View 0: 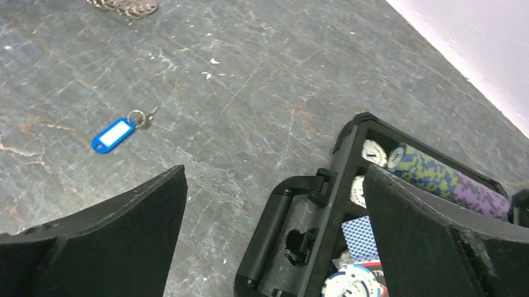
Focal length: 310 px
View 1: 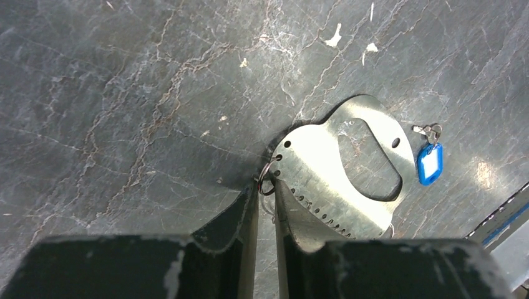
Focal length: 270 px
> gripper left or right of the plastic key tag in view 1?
left
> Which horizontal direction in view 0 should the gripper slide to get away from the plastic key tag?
right
